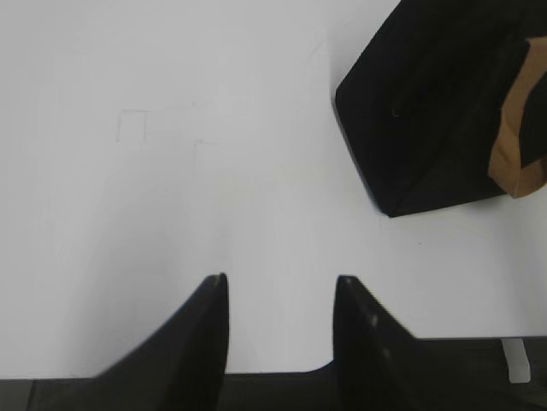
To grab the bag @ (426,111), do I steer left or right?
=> right
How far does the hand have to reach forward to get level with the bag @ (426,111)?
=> 9.2 in
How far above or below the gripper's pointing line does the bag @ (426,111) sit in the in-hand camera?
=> up 0.6 in
